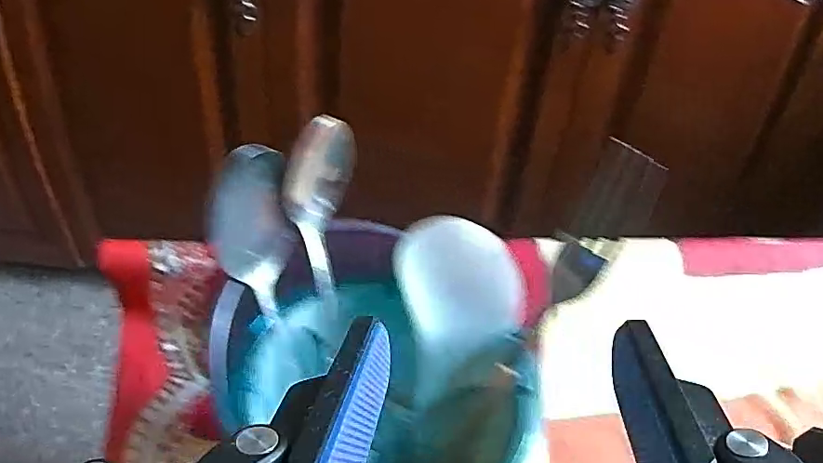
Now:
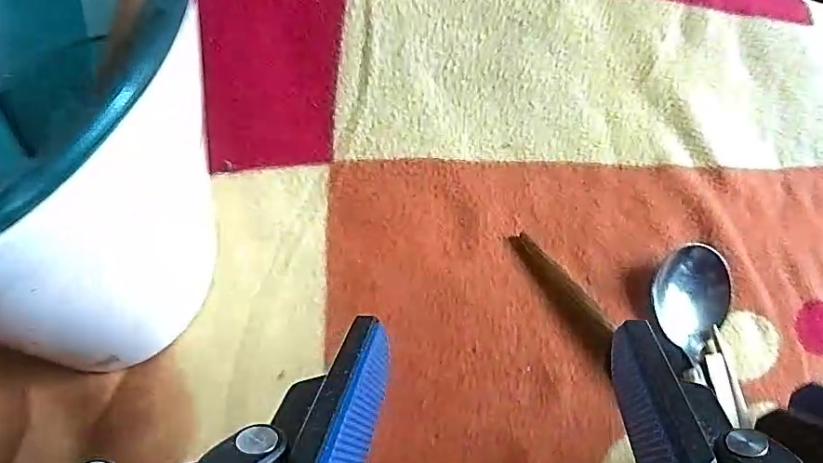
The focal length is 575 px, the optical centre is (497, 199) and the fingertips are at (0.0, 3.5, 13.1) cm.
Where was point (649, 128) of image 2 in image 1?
[739, 370]
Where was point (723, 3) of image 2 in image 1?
[785, 266]
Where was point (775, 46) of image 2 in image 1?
[820, 286]
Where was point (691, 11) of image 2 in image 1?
[763, 279]
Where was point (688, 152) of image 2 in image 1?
[766, 381]
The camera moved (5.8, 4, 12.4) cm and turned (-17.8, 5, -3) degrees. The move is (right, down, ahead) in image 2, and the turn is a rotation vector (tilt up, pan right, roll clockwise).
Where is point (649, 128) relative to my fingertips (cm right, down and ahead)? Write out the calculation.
Same point in image 1: (739, 370)
Lens distortion: too large to triangulate
Depth: about 25.9 cm
Right of the camera: about 7.1 cm
Down from the camera: about -3.3 cm
From the fingertips = (right, down, depth) - fingertips = (7.1, -3.3, 25.9) - (0.0, 3.5, 13.1) = (7.1, -6.8, 12.8) cm
Would the fingertips close on that exact spot? no
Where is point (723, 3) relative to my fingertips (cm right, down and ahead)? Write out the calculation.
Same point in image 1: (785, 266)
Lens distortion: too large to triangulate
Depth: about 26.9 cm
Right of the camera: about 11.7 cm
Down from the camera: about -10.2 cm
From the fingertips = (right, down, depth) - fingertips = (11.7, -10.2, 26.9) - (0.0, 3.5, 13.1) = (11.7, -13.7, 13.8) cm
Would the fingertips close on that exact spot? no
